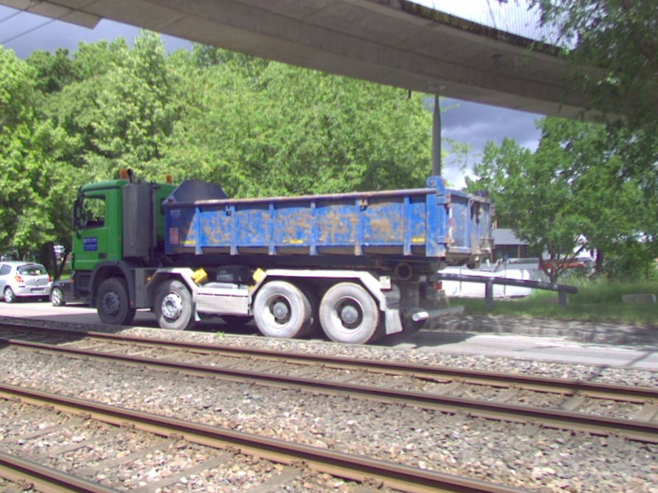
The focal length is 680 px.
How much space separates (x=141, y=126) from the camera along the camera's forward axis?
2429 cm

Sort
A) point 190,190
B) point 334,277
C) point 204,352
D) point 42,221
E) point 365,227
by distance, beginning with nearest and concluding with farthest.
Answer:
point 204,352 < point 365,227 < point 334,277 < point 190,190 < point 42,221

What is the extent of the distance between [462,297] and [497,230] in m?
1.33

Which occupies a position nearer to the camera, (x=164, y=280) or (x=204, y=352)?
(x=204, y=352)

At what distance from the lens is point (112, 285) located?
13986 mm

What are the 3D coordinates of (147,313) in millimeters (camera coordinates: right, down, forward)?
(-3682, 1331, 13354)

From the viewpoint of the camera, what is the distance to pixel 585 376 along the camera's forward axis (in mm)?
7415

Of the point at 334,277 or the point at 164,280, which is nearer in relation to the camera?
the point at 334,277

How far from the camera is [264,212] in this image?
1201 cm

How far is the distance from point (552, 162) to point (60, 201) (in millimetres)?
33134

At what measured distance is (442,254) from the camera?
11265mm

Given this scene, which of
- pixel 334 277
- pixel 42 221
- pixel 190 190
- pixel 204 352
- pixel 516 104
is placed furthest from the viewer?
pixel 42 221

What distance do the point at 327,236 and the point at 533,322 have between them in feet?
18.8

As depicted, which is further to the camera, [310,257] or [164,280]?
[164,280]

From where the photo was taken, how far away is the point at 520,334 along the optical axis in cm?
1393

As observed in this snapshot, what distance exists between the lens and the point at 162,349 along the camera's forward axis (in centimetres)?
1062

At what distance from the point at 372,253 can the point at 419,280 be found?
1.24 meters

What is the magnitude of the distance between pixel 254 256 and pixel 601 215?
8.59 metres

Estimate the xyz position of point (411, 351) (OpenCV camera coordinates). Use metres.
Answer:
(1.07, 1.37, 9.23)

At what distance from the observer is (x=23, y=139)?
101ft

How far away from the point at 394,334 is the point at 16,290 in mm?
16586

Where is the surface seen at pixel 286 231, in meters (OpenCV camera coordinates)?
(-0.77, -0.26, 11.81)

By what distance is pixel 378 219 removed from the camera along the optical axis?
1103 cm
